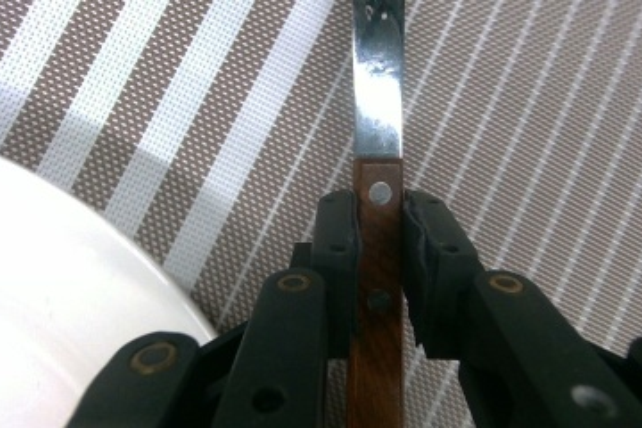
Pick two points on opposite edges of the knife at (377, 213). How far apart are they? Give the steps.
Physical span ~ 1.0 cm
Edge pixels: (358, 213), (401, 214)
Apparent span = sqrt((401 - 358)**2 + (214 - 213)**2) = 43 px
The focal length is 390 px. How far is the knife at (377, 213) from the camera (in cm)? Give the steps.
Distance = focal length * physical span / apparent span = 390 * 1.0 / 43 = 9.1 cm
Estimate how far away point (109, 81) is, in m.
0.118
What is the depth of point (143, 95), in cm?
11.9
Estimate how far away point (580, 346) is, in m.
0.055
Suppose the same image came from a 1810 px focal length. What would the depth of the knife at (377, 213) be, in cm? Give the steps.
Distance = focal length * physical span / apparent span = 1810 * 1.0 / 43 = 42.1 cm
